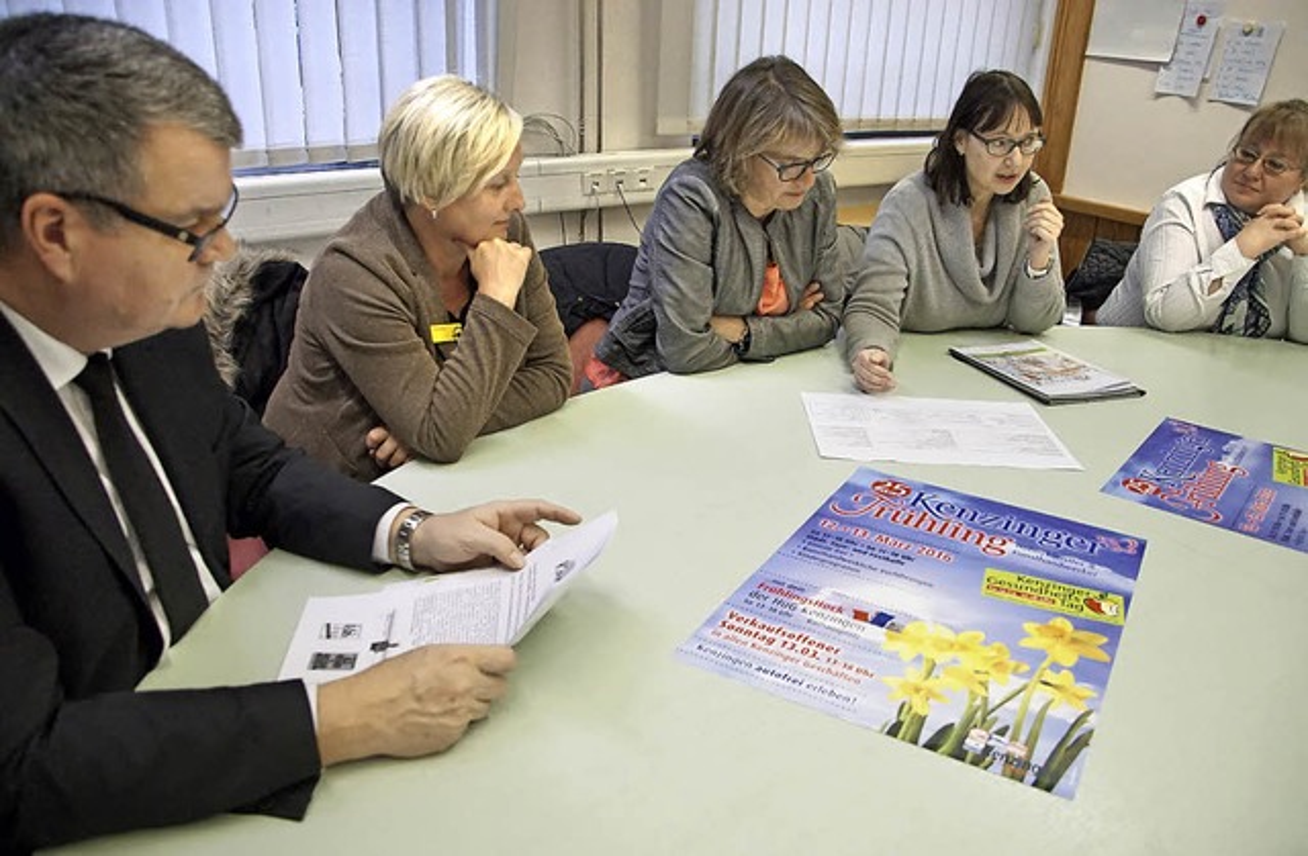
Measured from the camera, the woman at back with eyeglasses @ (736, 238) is 1.931 meters away.
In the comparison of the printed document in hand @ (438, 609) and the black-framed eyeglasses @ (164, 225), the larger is the printed document in hand.
